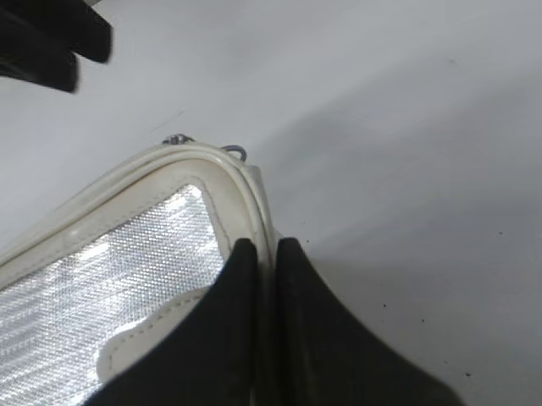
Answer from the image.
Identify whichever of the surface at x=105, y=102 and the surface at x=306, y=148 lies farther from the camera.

the surface at x=105, y=102

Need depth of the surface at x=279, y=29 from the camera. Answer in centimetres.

around 34.8 cm

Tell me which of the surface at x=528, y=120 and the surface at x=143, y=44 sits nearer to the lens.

the surface at x=528, y=120

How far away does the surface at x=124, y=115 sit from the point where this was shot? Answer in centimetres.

around 37.6 cm

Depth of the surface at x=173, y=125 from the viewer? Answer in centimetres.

around 34.4 cm

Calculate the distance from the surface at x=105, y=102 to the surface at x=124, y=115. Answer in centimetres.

around 3.5 cm

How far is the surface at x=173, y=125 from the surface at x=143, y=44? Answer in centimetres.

around 12.7 cm

